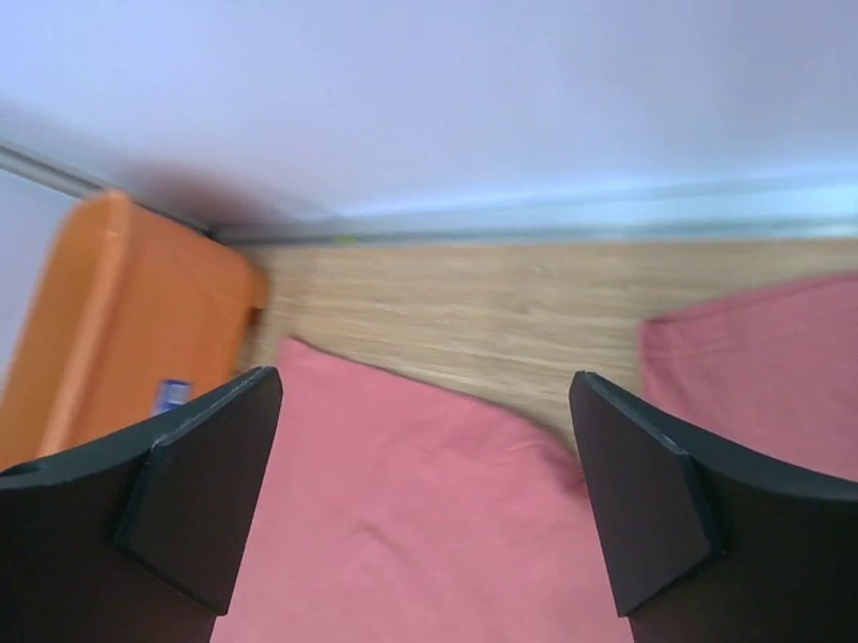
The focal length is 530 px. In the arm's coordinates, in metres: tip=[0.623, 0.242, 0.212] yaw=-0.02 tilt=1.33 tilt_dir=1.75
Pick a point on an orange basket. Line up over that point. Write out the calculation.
Orange basket: pixel (141, 308)
Going straight down, the gripper lands at: (650, 457)
Error right in the picture ≈ -0.383 m
Error up in the picture ≈ 0.146 m
Picture right, in the arm's axes = (cos(yaw), sin(yaw)) = (cos(-0.02), sin(-0.02)) = (1.000, -0.020)
Picture up, in the arm's axes = (-sin(yaw), cos(yaw)) = (0.020, 1.000)
Move = error right × picture right + error up × picture up = -0.383 × (1.000, -0.020) + 0.146 × (0.020, 1.000) = (-0.380, 0.154) m
Goal = tip + move = (0.623, 0.242) + (-0.380, 0.154) = (0.243, 0.396) m
Length of the move = √((-0.380)² + 0.154²) = 0.410 m
Already lined up (within 0.02 m)? 0.410 ≥ 0.02, so no
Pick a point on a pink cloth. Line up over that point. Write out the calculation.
Pink cloth: pixel (421, 519)
Going straight down, the gripper lands at: (650, 457)
Error right in the picture ≈ -0.167 m
Error up in the picture ≈ -0.030 m
Picture right, in the arm's axes = (cos(yaw), sin(yaw)) = (cos(-0.02), sin(-0.02)) = (1.000, -0.020)
Picture up, in the arm's axes = (-sin(yaw), cos(yaw)) = (0.020, 1.000)
Move = error right × picture right + error up × picture up = -0.167 × (1.000, -0.020) + (-0.030) × (0.020, 1.000) = (-0.168, -0.027) m
Goal = tip + move = (0.623, 0.242) + (-0.168, -0.027) = (0.455, 0.215) m
Length of the move = √((-0.168)² + (-0.027)²) = 0.170 m
Already lined up (within 0.02 m)? 0.170 ≥ 0.02, so no
